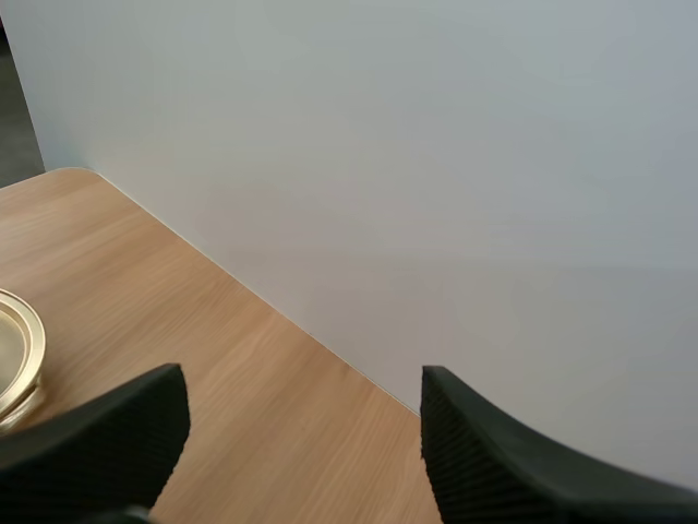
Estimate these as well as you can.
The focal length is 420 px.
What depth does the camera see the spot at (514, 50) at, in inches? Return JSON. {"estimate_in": 11.9}
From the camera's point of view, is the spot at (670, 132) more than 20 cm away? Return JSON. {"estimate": true}
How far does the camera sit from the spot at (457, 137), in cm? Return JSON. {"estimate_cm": 35.8}
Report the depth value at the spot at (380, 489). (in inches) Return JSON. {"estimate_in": 20.2}
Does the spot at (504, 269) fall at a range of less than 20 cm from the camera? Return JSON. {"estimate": false}
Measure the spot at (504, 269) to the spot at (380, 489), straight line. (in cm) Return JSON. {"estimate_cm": 31.2}
